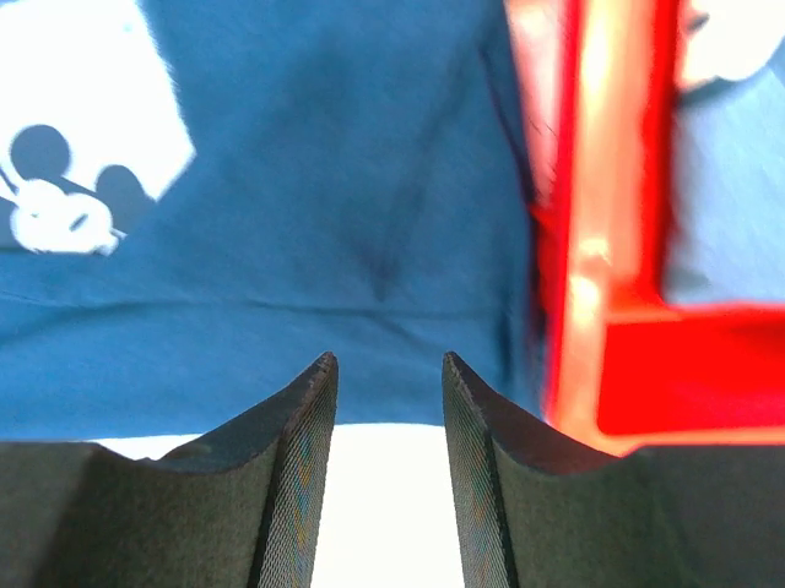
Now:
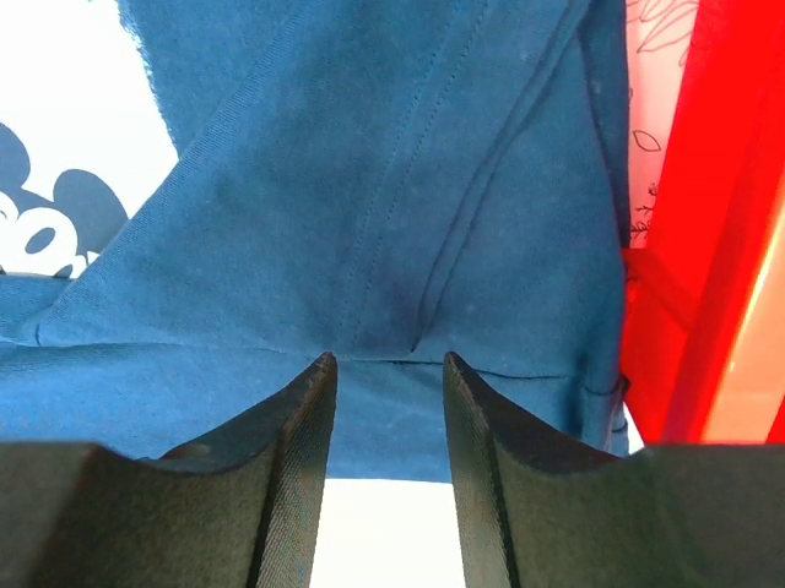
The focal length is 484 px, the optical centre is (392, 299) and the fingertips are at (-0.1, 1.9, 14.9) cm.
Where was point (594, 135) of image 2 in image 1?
[499, 122]
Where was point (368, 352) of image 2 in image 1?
[344, 302]
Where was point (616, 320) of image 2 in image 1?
[527, 261]
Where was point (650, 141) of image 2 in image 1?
[543, 126]
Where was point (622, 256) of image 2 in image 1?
[528, 211]
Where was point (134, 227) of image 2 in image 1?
[159, 209]
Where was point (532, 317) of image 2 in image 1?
[467, 263]
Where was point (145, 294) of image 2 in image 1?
[168, 257]
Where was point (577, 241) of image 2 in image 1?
[494, 201]
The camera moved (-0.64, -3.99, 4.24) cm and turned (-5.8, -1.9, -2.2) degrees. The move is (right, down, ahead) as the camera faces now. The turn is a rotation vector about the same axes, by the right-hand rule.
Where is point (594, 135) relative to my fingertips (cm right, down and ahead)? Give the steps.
In image 1: (499, 122)
Lens distortion: small
Corrected for the turn = (499, 122) rotated by (5.8, 1.9, 2.2) degrees = (529, 67)
Shift in y = 67 - 135 = -68 px
Pixels from centre = 67 - 299 = -232 px
Depth = (focal length * move down - pixels from centre * move ahead) / shift = (484 * (-3.99) - (-232) * 4.24) / (-68) = (-1931.16 - (-983.68)) / (-68) = -947.48 / (-68) = 13.9 cm
Right of the camera = (x - centre x) * depth / focal length = (594 - 392) * 13.9 / 484 = 5.8 cm
Down from the camera = (y - centre y) * depth / focal length = (135 - 299) * 13.9 / 484 = -4.7 cm
From the fingertips = (right, down, depth) - fingertips = (5.8, -4.7, 13.9) - (-0.1, 1.9, 14.9) = (5.9, -6.6, -1.0) cm
Between the fingers? no
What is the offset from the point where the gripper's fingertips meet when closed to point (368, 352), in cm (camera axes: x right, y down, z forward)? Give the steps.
In image 1: (344, 302)
Lens distortion: small
Corrected for the turn = (344, 302) rotated by (5.8, 1.9, 2.2) degrees = (361, 251)
Shift in y = 251 - 352 = -101 px
Pixels from centre = 251 - 299 = -48 px
Depth = (focal length * move down - pixels from centre * move ahead) / shift = (484 * (-3.99) - (-48) * 4.24) / (-101) = (-1931.16 - (-203.52)) / (-101) = -1727.64 / (-101) = 17.1 cm
Right of the camera = (x - centre x) * depth / focal length = (368 - 392) * 17.1 / 484 = -0.8 cm
Down from the camera = (y - centre y) * depth / focal length = (352 - 299) * 17.1 / 484 = 1.9 cm
From the fingertips = (right, down, depth) - fingertips = (-0.8, 1.9, 17.1) - (-0.1, 1.9, 14.9) = (-0.7, 0.0, 2.2) cm
Between the fingers? maybe
